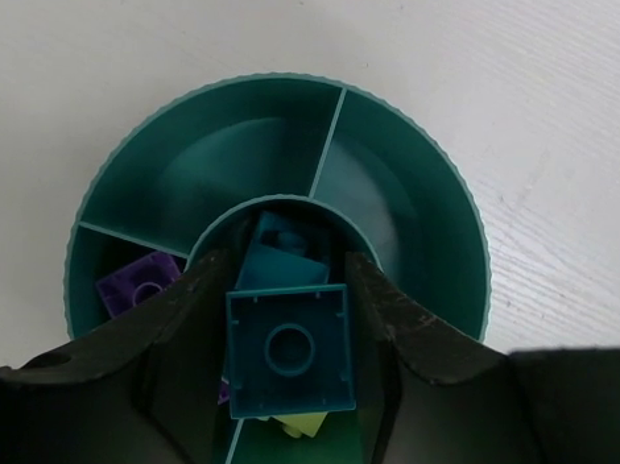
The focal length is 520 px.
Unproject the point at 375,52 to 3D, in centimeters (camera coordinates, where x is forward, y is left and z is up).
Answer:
(27.4, -3.5, 9.7)

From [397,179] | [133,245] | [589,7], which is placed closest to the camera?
[133,245]

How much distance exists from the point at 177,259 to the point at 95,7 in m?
0.154

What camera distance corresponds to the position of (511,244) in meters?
0.284

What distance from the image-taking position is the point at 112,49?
0.263m

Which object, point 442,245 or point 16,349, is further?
point 16,349

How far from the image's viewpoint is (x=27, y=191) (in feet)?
0.861

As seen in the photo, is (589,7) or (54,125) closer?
(54,125)

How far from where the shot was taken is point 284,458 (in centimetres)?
20.6

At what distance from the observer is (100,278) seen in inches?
7.70

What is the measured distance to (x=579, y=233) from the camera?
28.7 centimetres

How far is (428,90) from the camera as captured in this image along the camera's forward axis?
277 millimetres

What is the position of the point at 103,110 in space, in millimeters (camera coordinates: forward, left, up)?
(264, 107, 64)

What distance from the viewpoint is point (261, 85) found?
182 mm

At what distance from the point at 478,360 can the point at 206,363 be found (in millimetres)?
62

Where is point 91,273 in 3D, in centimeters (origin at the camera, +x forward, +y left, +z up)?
(19.0, 8.1, -1.5)

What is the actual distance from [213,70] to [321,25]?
0.063 m

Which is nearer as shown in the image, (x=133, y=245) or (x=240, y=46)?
(x=133, y=245)

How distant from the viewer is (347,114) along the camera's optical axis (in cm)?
20.0

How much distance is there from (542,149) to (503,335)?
0.344 feet

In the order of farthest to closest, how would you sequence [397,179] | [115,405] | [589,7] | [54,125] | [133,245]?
[589,7]
[54,125]
[397,179]
[133,245]
[115,405]

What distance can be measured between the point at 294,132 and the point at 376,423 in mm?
173

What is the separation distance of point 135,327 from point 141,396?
21mm
